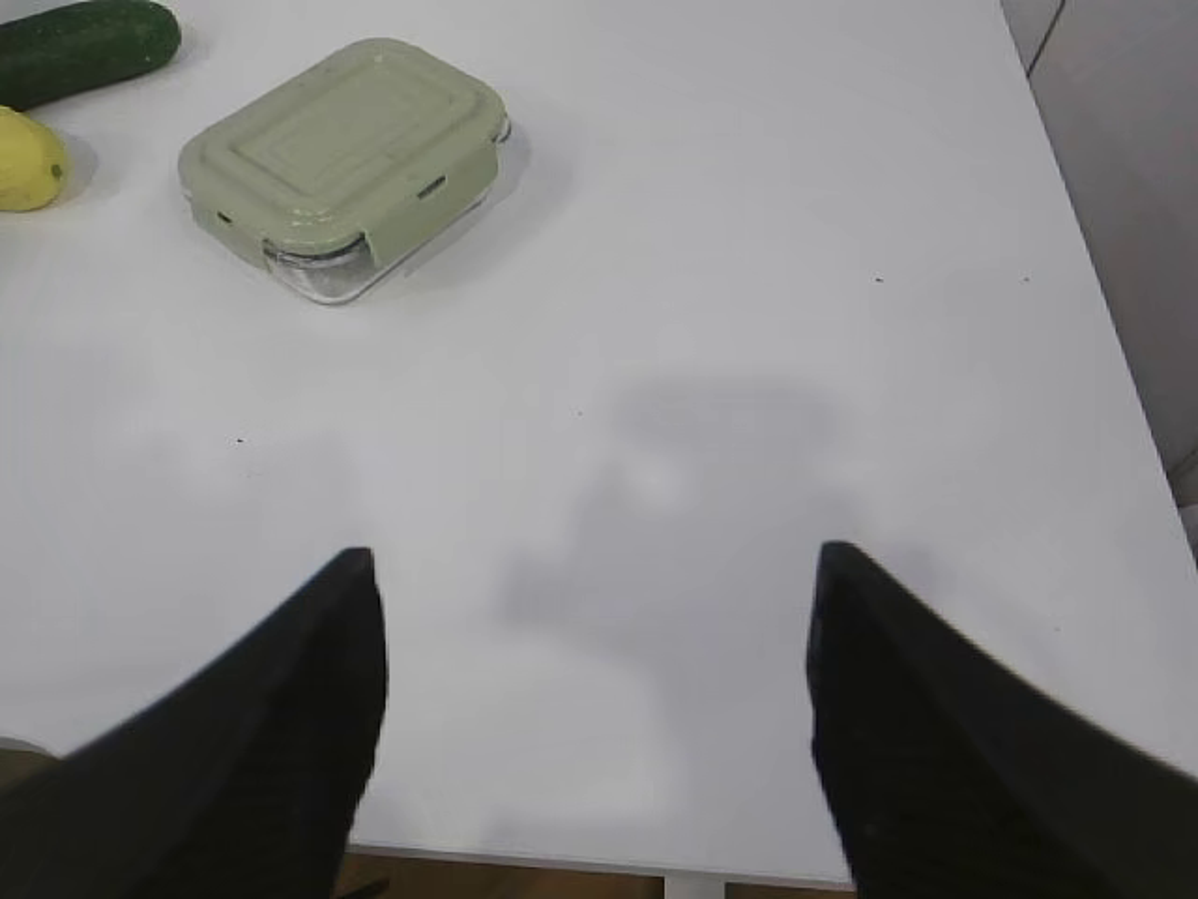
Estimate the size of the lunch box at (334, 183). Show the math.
Real span ≈ 14.6 cm
Endpoints: (227, 248), (492, 90)
Span in pixels = √((492 - 227)² + (248 - 90)²) = 309 px
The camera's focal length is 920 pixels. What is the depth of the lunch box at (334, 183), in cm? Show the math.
Depth = focal length × real span / span in pixels = 920 × 14.6 / 309 = 43.5 cm
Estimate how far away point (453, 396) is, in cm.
41.5
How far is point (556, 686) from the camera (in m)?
0.342
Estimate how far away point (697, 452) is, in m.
0.406
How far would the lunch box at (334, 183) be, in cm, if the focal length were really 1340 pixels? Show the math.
Depth = focal length × real span / span in pixels = 1340 × 14.6 / 309 = 63.3 cm
